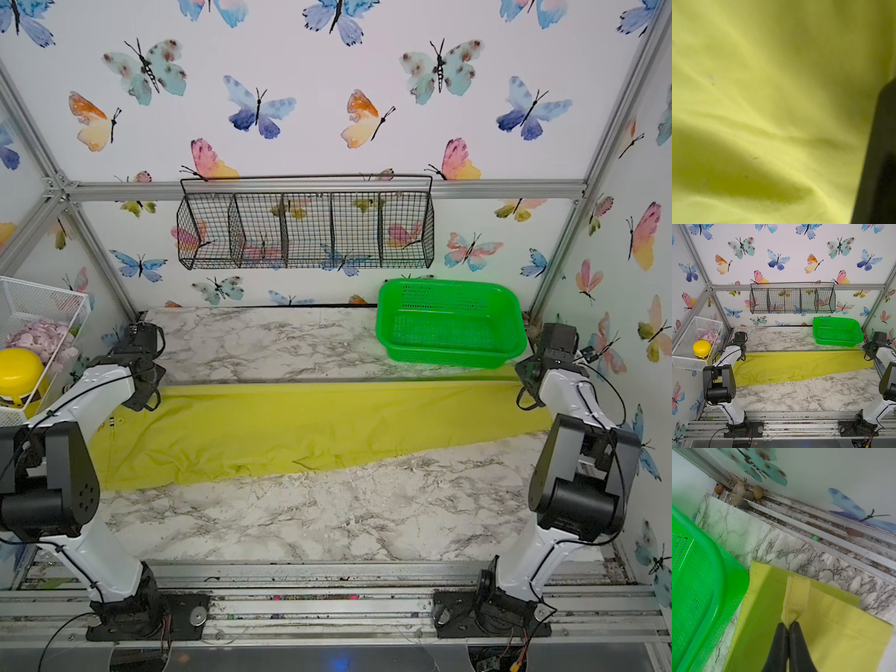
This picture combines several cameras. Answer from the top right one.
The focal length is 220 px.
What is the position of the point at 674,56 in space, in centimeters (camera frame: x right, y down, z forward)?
(-3.5, -1.7, 8.1)

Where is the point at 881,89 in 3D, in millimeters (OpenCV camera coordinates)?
(33, -7, 70)

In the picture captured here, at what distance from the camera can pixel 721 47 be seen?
0.08 meters

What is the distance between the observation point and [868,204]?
0.207ft

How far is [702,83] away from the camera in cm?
8.7

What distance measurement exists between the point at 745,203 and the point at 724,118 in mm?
44

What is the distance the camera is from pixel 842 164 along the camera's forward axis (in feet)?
0.32

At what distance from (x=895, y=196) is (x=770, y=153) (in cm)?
6.0

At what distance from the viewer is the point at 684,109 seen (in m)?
0.10

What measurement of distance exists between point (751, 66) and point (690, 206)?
0.08 metres

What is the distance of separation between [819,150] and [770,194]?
0.130 ft

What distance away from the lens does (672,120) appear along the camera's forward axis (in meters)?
0.10

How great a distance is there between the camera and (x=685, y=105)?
9.6 centimetres

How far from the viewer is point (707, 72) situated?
83mm

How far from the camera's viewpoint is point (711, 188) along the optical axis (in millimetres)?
114

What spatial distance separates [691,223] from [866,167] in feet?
0.36

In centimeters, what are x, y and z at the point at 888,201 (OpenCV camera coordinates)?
(3.1, 2.5, 6.3)
